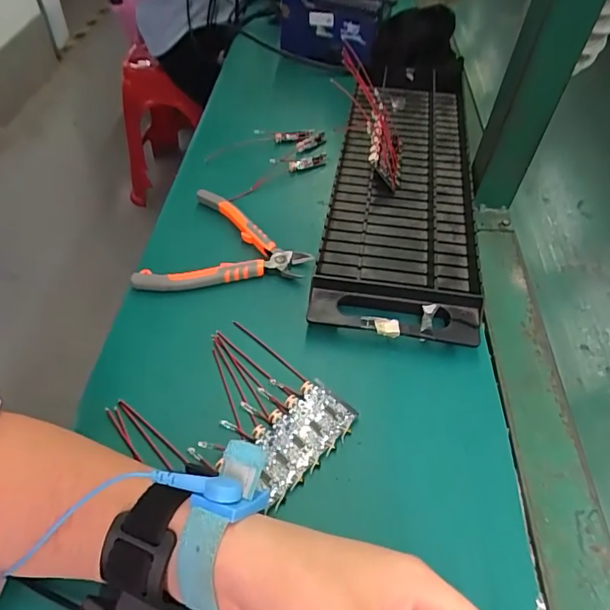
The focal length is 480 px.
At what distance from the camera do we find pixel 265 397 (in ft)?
1.125

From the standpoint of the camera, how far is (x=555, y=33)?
34.8cm

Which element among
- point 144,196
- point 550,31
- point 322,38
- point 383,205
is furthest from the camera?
point 144,196

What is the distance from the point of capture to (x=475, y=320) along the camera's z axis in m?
0.371

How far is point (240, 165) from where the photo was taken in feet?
1.725

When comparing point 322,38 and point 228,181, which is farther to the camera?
point 322,38

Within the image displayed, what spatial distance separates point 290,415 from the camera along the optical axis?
0.330 m

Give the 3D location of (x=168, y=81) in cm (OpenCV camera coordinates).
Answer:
(-39.4, -64.7, 137.8)

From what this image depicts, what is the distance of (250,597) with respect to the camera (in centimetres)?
18.2

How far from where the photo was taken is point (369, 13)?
578 millimetres

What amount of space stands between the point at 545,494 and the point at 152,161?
1.672 m

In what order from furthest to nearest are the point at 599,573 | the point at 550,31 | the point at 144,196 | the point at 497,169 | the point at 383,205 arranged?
the point at 144,196
the point at 383,205
the point at 497,169
the point at 550,31
the point at 599,573

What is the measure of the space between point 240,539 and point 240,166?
41.7 centimetres

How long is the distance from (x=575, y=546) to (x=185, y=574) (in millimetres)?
232

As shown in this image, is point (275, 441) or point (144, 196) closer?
point (275, 441)

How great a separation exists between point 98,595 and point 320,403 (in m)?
0.167

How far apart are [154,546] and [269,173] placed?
0.396 meters

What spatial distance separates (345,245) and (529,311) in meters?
0.169

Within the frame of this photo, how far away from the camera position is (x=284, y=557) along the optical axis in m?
0.186

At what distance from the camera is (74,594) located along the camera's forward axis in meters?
0.253

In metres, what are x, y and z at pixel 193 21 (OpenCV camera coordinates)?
(-0.230, -0.583, 0.981)

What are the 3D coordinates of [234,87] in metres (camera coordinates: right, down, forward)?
(-0.091, -0.281, 0.618)

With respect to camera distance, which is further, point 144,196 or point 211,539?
point 144,196
